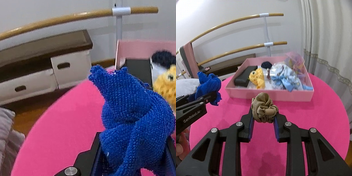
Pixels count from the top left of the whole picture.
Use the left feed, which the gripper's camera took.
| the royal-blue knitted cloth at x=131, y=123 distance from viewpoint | 0.1 metres. |
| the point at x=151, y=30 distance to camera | 1.6 metres. |
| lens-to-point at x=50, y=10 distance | 1.3 metres. |
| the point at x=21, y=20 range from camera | 1.3 metres. |
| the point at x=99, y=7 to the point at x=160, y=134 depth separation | 1.3 metres. |
